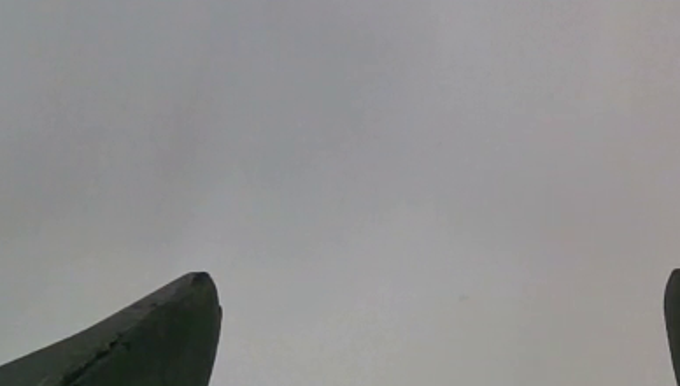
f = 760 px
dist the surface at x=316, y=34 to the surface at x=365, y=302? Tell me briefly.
9.5 cm or so.

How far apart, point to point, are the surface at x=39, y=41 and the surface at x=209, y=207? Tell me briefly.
Estimated: 7.6 cm.

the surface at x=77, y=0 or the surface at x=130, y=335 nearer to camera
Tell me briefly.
Closer: the surface at x=130, y=335

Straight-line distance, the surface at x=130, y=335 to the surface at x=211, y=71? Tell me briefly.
Around 16.1 cm.

